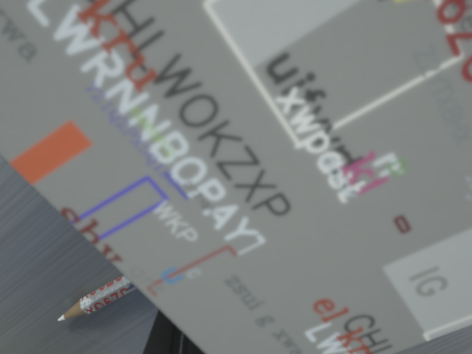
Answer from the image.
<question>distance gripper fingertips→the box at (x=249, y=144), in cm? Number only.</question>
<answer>9.1</answer>
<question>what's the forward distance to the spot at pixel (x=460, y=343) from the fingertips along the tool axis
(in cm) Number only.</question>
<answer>2.8</answer>
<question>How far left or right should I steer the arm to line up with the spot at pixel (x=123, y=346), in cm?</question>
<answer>left by 3.0</answer>
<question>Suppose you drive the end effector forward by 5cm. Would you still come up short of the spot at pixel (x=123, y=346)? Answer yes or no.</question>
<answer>no</answer>
